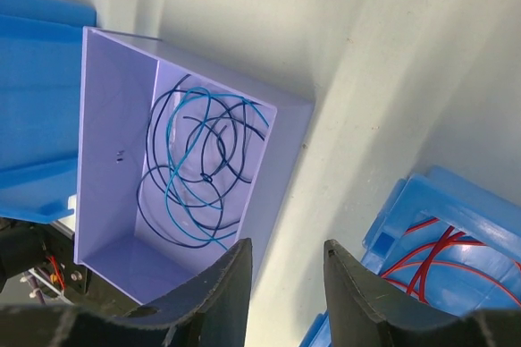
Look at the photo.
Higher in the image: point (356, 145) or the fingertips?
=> point (356, 145)
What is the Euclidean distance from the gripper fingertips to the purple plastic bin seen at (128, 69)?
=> 24.6 cm
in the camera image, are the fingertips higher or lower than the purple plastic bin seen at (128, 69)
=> lower
